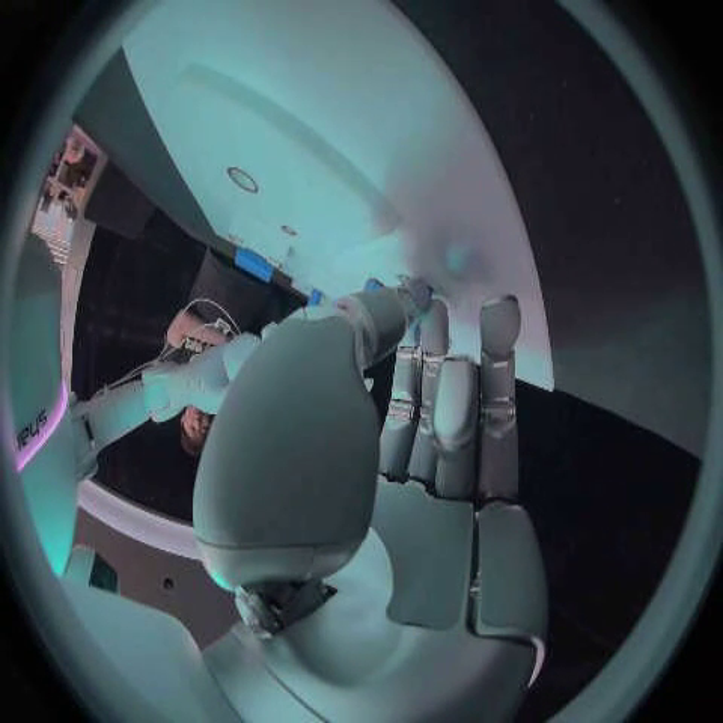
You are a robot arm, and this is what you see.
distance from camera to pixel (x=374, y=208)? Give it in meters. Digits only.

0.082

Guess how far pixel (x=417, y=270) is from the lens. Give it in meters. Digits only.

0.122

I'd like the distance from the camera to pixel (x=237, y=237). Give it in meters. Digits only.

0.182

